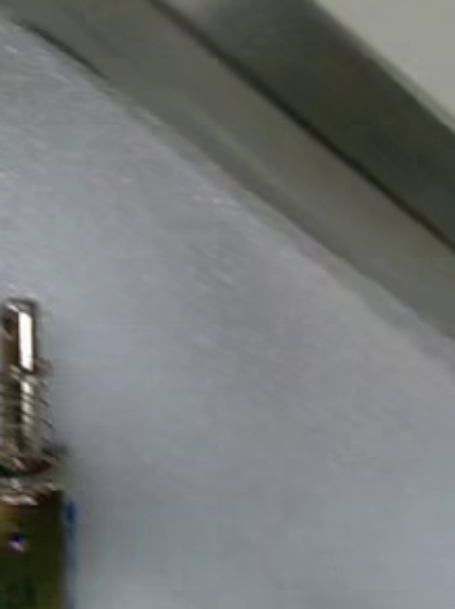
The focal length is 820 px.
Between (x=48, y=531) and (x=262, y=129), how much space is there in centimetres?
6.0

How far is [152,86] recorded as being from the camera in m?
0.11

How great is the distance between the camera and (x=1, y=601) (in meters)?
0.11

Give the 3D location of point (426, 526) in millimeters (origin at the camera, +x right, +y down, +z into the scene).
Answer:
(33, 37, 138)

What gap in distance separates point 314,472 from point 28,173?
65 mm

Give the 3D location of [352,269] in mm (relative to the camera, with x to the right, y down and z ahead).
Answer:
(19, -5, 127)

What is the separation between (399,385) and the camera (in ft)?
0.43

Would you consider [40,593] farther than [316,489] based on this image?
No

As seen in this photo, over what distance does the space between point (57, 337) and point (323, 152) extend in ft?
0.16

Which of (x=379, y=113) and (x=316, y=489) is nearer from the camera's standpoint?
(x=379, y=113)

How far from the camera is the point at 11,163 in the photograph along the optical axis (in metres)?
0.11

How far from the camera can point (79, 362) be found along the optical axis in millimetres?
122

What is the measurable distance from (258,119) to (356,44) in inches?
0.58

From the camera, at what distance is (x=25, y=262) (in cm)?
11.7

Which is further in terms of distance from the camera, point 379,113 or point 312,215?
point 312,215

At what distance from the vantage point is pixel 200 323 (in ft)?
0.41

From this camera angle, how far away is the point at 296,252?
0.12 metres

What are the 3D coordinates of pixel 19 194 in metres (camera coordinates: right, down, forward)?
(-0.030, -0.016, 0.115)

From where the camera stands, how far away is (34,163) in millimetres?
115
